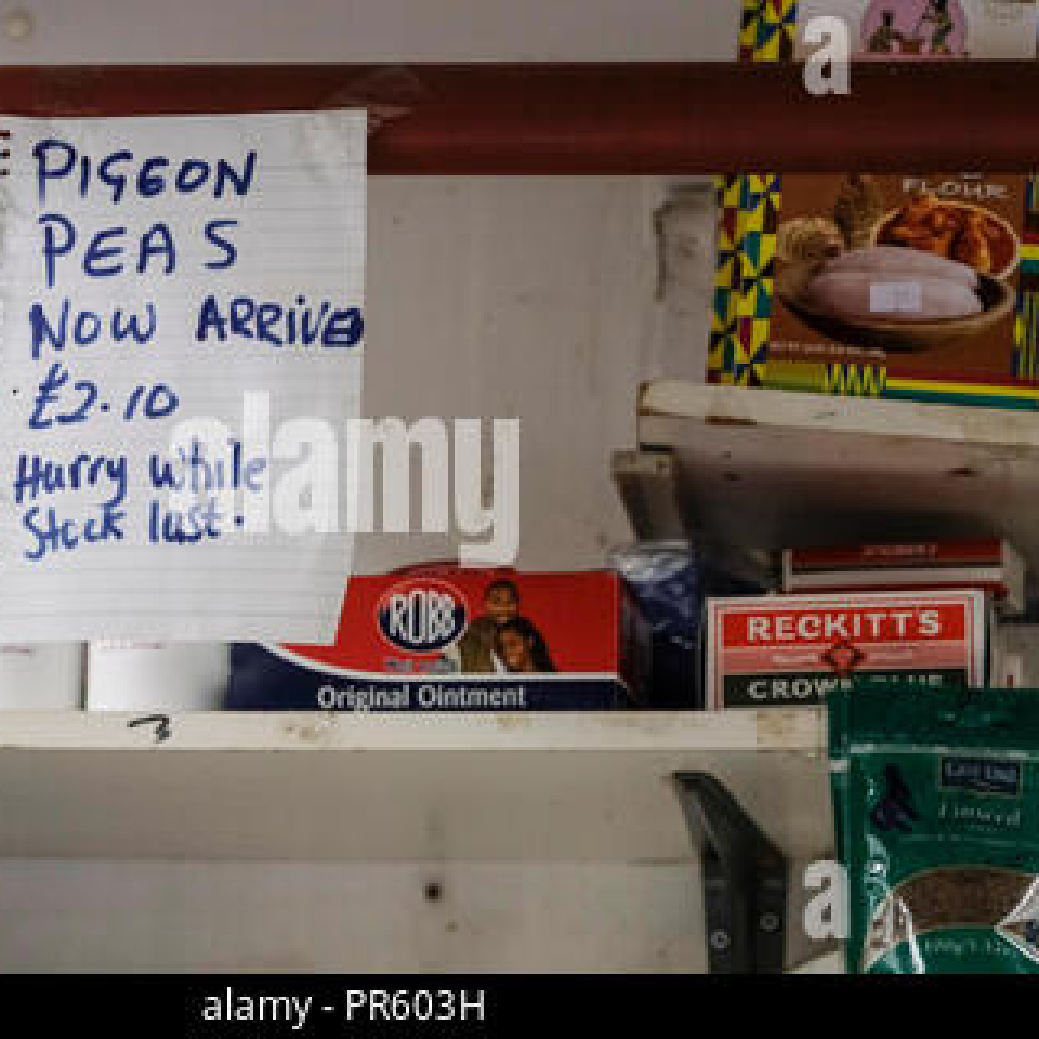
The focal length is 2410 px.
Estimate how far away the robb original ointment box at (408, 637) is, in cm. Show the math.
Edge pixels: (232, 650), (640, 650)
Physical size ≈ 27.9 cm
Apparent size = 640 - 232 = 408 px
Distance from the camera = focal length * physical size / apparent size = 2410 * 27.9 / 408 = 164.8 cm
